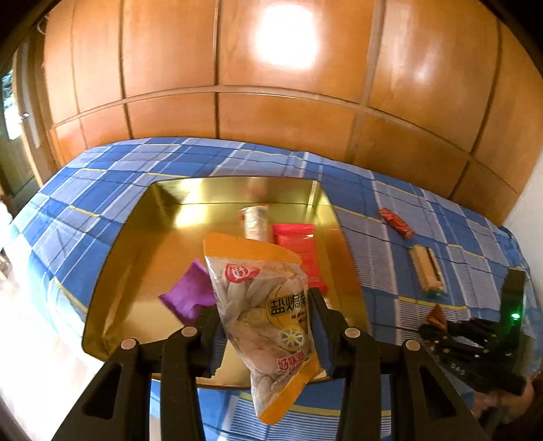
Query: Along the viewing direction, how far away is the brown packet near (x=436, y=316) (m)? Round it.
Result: Depth: 0.18 meters.
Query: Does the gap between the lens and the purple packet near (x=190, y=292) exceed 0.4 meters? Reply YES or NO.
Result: NO
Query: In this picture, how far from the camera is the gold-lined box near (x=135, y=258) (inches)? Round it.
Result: I'd estimate 10 inches.
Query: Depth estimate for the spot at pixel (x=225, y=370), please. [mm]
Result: I'd say 161 millimeters.
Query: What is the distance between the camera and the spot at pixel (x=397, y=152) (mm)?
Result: Estimated at 481 millimeters.
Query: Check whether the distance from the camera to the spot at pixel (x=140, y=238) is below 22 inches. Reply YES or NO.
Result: YES
